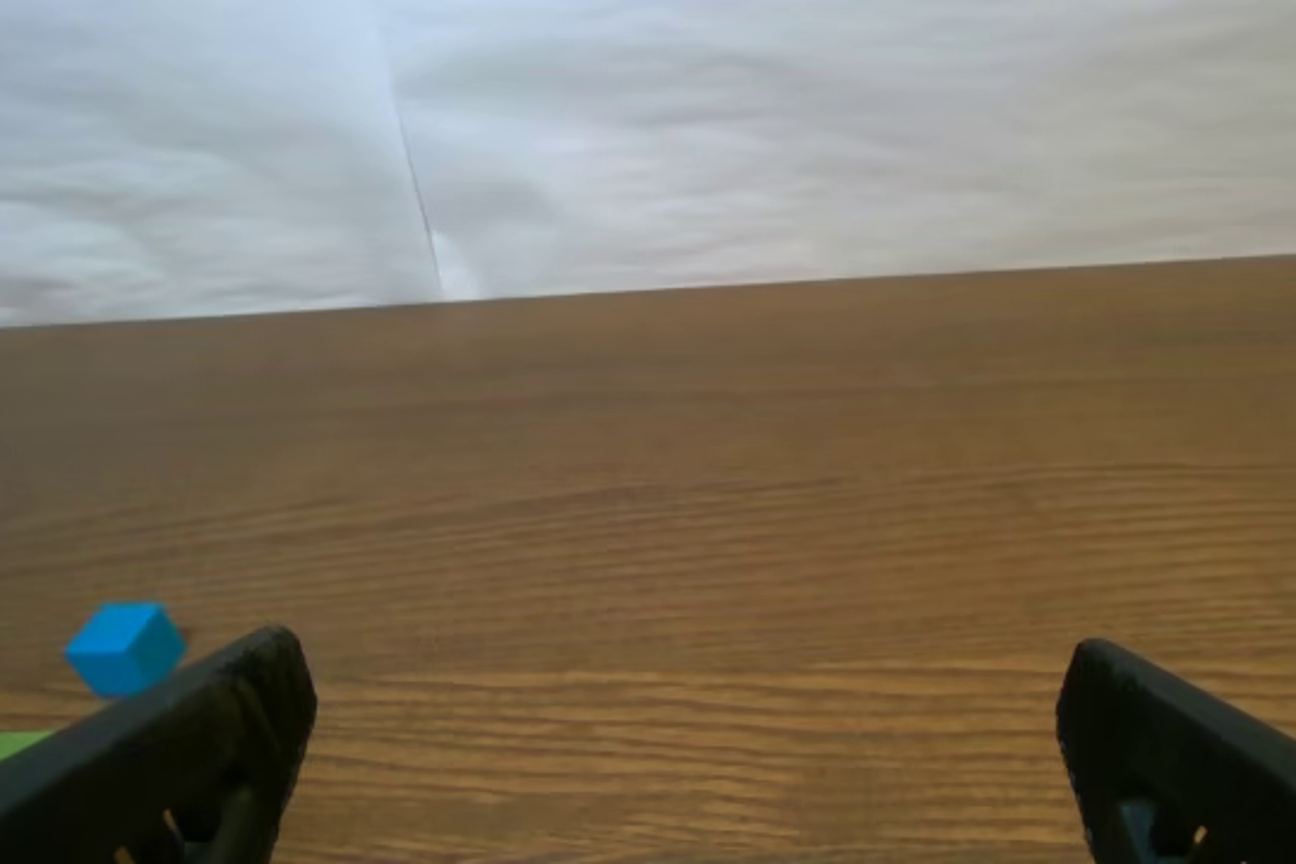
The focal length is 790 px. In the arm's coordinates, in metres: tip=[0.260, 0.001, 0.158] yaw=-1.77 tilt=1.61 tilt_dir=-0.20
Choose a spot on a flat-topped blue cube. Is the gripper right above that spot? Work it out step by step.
Flat-topped blue cube: pixel (126, 646)
Where the gripper would land: below the picture
Gap right in the picture ≈ -0.243 m
Gap up in the picture ≈ 0.134 m
Picture right, in the arm's axes = (cos(yaw), sin(yaw)) = (cos(-1.77), sin(-1.77)) = (-0.198, -0.980)
Picture up, in the arm's axes = (-sin(yaw), cos(yaw)) = (0.980, -0.198)
Move = gap right · picture right + gap up · picture up = -0.243 · (-0.198, -0.980) + 0.134 · (0.980, -0.198) = (0.179, 0.212) m
Goal = tip + move = (0.260, 0.001) + (0.179, 0.212) = (0.439, 0.213) m
Length of the move = √(0.179² + 0.212²) = 0.277 m
Lined up (within 0.02 m)? 0.277 ≥ 0.02, so no
